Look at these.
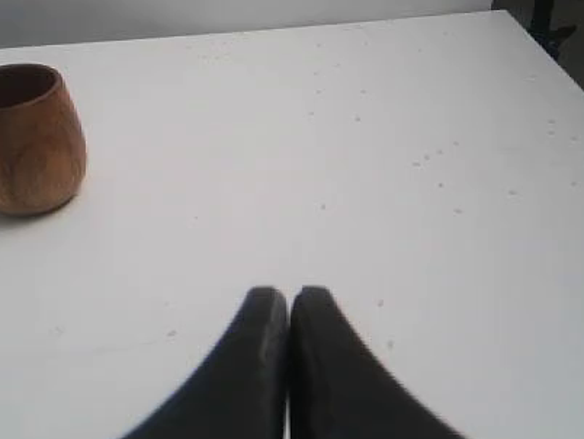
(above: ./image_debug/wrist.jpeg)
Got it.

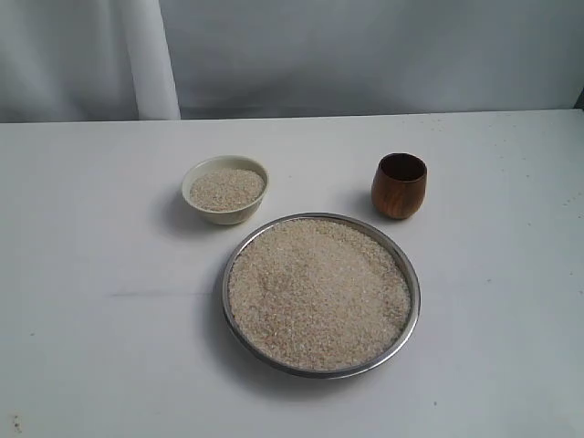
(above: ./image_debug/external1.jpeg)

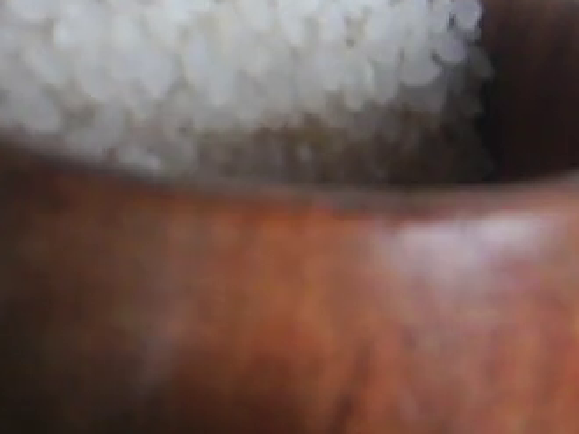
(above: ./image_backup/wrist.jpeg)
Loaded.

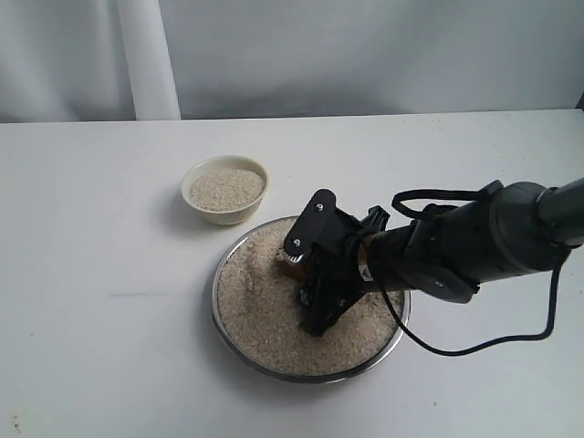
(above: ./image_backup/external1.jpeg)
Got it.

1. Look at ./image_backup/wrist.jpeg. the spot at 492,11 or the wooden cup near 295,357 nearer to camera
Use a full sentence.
Of the wooden cup near 295,357 and the spot at 492,11, the one nearer the lens is the wooden cup near 295,357.
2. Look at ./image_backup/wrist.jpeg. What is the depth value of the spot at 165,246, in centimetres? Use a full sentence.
The spot at 165,246 has a depth from the camera of 5.3 cm.
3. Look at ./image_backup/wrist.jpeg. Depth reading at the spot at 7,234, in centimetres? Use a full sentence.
The distance from the camera to the spot at 7,234 is 5.7 cm.
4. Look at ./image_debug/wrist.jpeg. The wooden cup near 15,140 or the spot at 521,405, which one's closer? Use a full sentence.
Of the spot at 521,405 and the wooden cup near 15,140, nearest the camera position is the spot at 521,405.
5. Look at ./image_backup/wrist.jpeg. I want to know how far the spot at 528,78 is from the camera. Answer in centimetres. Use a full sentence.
The range from the camera to the spot at 528,78 is 10.4 cm.
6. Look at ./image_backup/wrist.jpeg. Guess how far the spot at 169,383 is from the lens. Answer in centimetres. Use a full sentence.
The distance between the lens and the spot at 169,383 is 5.5 cm.
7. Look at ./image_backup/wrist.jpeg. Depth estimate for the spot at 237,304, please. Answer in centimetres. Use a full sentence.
The spot at 237,304 appears at a camera distance of 5.3 cm.
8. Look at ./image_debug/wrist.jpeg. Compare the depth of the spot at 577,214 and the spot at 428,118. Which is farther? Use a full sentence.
Of the spot at 577,214 and the spot at 428,118, the one farther from the camera is the spot at 428,118.
